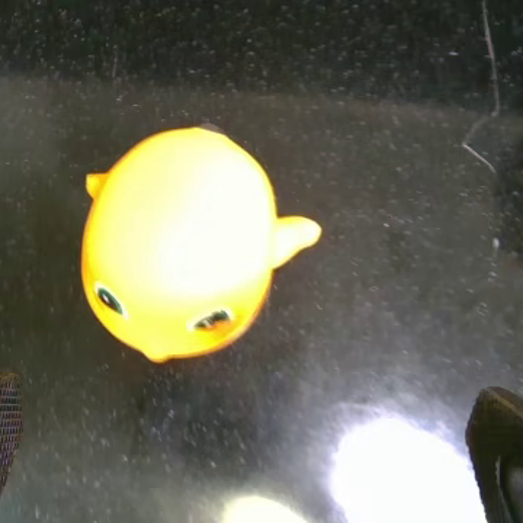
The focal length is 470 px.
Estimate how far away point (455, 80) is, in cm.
28.2
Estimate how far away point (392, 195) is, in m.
0.27
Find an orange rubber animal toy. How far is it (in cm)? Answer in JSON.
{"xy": [189, 238], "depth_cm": 12.3}
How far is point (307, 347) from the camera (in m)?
0.25
